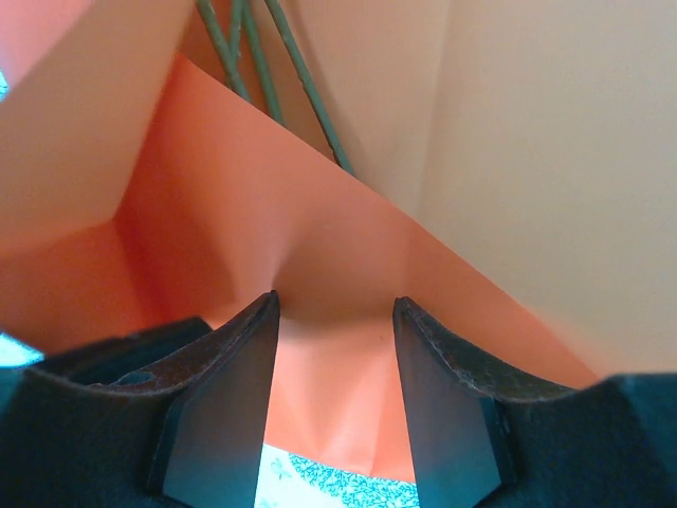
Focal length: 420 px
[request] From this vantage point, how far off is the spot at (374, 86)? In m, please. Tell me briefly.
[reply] The camera is 0.144 m from the spot at (374, 86).
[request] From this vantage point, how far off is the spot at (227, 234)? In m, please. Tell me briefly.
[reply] The camera is 0.157 m from the spot at (227, 234).
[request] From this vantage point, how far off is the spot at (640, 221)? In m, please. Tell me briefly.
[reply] The camera is 0.111 m from the spot at (640, 221).
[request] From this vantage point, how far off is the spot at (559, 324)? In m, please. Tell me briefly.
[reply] The camera is 0.125 m from the spot at (559, 324).
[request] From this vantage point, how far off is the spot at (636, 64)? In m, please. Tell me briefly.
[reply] The camera is 0.106 m from the spot at (636, 64).
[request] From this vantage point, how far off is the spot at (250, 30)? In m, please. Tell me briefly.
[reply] The camera is 0.167 m from the spot at (250, 30).
